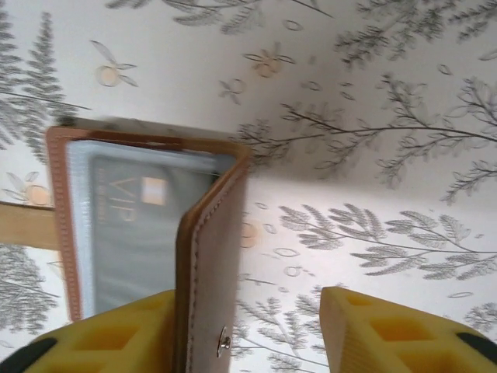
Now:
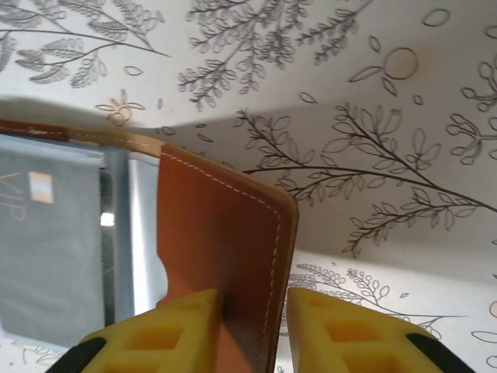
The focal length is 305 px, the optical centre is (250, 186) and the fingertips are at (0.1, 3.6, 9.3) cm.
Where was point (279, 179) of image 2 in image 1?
[405, 137]
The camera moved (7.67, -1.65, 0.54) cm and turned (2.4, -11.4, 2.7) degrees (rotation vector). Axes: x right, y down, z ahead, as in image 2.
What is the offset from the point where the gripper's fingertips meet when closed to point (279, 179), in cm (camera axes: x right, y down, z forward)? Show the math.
Match in image 1: (405, 137)
Lens distortion: small
Corrected for the turn = (405, 137) rotated by (-2.4, 11.4, -2.7) degrees = (487, 135)
Disparity in x = 487 - 279 = 208 px
Pixels from centre = 487 - 250 = 237 px
Depth = (focal length * move right - pixels from centre * move ahead) / disparity = (305 * 7.67 - 237 * 0.54) / 208 = (2339.35 - 127.98) / 208 = 2211.37 / 208 = 10.6 cm
Right of the camera = (x - centre x) * depth / focal length = (279 - 250) * 10.6 / 305 = 1.0 cm
Down from the camera = (y - centre y) * depth / focal length = (179 - 186) * 10.6 / 305 = -0.2 cm
Offset = (right, down, depth) - fingertips = (1.0, -0.2, 10.6) - (0.1, 3.6, 9.3) = (0.9, -3.8, 1.3) cm
Between the fingers? no
